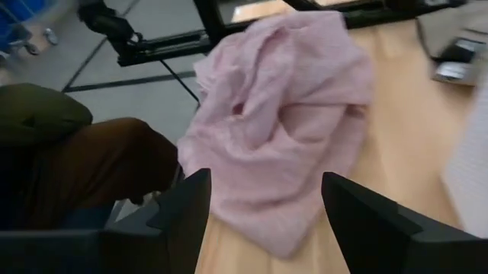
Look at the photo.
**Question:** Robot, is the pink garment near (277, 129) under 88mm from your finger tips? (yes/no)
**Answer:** No

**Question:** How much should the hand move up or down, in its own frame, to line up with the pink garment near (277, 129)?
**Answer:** 45mm down

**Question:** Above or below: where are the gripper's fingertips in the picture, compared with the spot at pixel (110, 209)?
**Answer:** Above

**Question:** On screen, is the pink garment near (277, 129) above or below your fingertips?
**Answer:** Above

